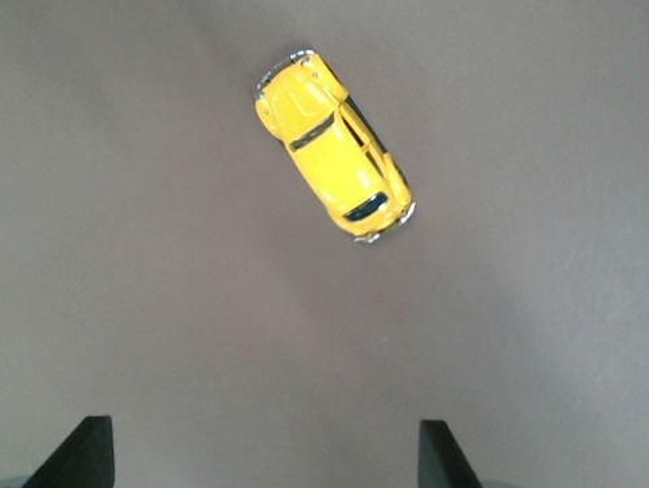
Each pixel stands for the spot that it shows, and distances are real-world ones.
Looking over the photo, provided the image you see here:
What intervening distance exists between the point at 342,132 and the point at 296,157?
0.028 m

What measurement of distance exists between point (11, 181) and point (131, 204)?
0.290ft

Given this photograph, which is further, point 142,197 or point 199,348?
point 199,348

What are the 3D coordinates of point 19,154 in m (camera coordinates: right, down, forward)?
(-0.203, -0.060, 0.337)

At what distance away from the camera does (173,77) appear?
0.306 meters

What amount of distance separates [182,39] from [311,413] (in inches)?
10.23

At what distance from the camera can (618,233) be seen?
0.980 ft

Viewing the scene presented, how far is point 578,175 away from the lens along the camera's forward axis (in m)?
0.292

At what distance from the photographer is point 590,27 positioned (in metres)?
0.267

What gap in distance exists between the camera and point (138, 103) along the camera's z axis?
314 mm

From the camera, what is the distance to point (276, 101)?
0.281 meters

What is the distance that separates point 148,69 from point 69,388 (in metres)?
0.254

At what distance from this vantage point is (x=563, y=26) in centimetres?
26.8

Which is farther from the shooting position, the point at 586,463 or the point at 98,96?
the point at 586,463

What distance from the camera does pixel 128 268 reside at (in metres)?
0.354

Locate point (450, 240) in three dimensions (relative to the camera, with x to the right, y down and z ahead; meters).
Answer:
(0.075, -0.002, 0.315)

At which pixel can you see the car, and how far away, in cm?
[334, 147], 27.4 cm
